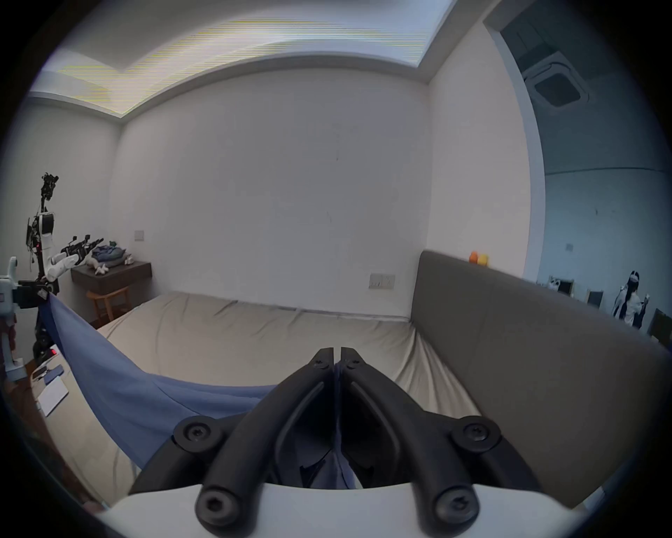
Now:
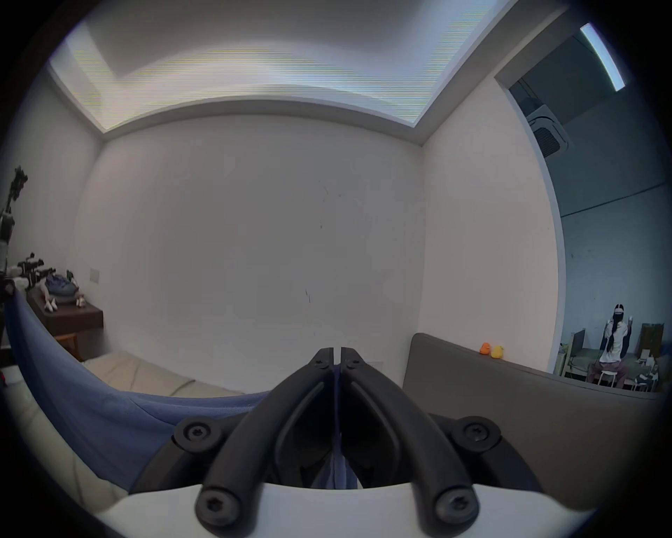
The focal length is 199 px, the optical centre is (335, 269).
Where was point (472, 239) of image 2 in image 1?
[465, 165]
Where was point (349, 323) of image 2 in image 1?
[365, 239]
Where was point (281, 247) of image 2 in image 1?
[304, 179]
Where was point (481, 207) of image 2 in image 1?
[472, 137]
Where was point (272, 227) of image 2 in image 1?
[295, 164]
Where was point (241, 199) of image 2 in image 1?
[266, 144]
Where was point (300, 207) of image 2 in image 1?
[317, 145]
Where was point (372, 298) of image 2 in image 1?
[384, 217]
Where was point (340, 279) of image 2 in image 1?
[355, 202]
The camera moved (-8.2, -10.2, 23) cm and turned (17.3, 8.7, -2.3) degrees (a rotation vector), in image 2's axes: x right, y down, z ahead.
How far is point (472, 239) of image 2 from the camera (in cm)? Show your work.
Same point in image 1: (465, 165)
Lens distortion: too large to triangulate
Depth by eye ~ 78.2 cm
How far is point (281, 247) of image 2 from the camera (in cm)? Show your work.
Same point in image 1: (304, 179)
Lens distortion: too large to triangulate
Depth by eye ~ 105.1 cm
